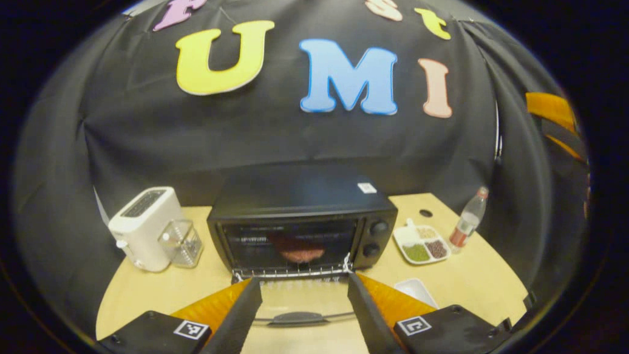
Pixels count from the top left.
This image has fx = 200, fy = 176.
How far is the surface at (213, 325) from where the picture was taken?
Answer: About 5.9 cm
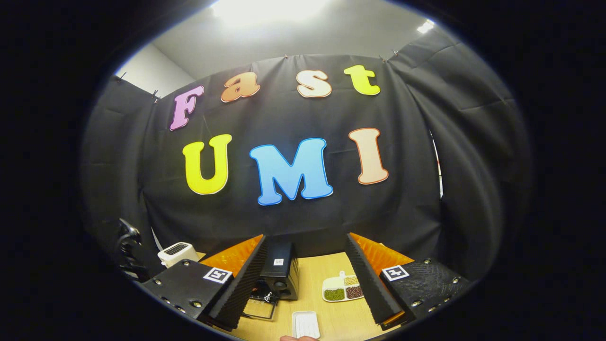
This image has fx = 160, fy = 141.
How far is the surface at (409, 87) from where the picture was taken?
Answer: About 62.2 cm
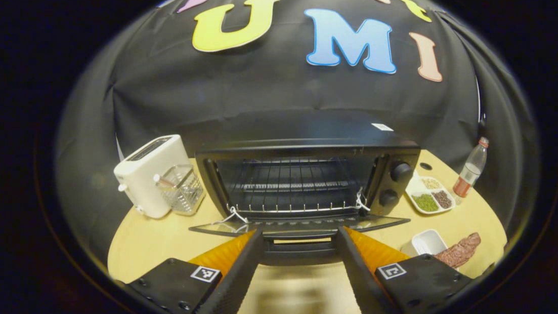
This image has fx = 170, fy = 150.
How far is the surface at (219, 161) from where the picture was taken?
Answer: About 24.1 cm
